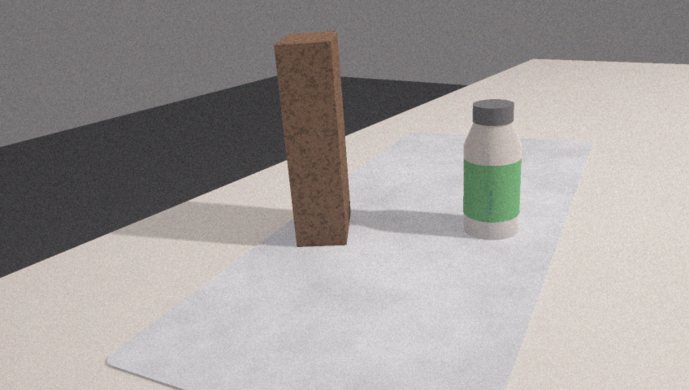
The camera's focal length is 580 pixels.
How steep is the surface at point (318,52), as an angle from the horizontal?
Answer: 90 deg
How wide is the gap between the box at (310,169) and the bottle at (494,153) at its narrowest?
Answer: 94 mm
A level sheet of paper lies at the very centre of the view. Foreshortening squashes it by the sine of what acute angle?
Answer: 21 deg
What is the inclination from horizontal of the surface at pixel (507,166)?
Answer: 89 deg
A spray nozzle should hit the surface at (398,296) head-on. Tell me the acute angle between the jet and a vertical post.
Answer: 0 deg
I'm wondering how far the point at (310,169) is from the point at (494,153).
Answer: 136 mm
